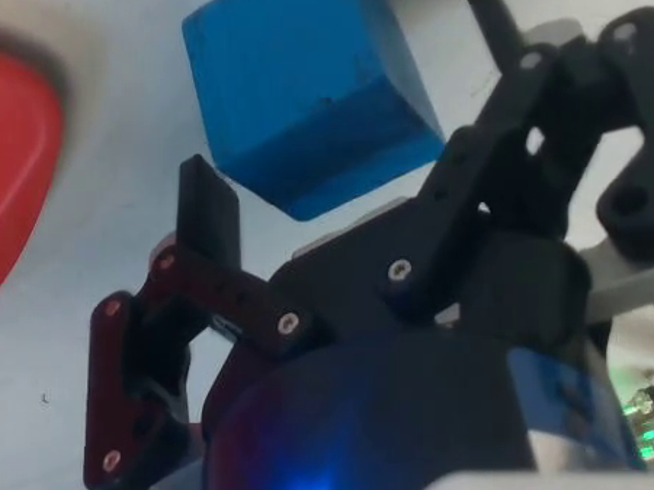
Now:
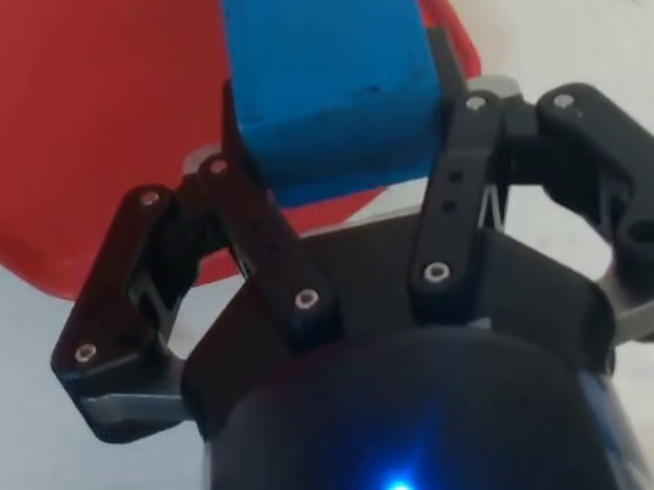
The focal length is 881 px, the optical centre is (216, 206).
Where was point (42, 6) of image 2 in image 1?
out of view
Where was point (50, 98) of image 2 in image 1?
out of view
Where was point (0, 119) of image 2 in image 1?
out of view
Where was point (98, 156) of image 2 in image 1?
out of view
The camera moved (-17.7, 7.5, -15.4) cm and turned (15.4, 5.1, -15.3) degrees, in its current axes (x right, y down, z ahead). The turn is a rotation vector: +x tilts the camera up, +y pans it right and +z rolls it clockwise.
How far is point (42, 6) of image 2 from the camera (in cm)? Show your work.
In image 1: out of view, so can't triangulate
Depth ≈ 36.5 cm
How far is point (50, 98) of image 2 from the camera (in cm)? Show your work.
In image 1: out of view, so can't triangulate
Depth ≈ 40.1 cm
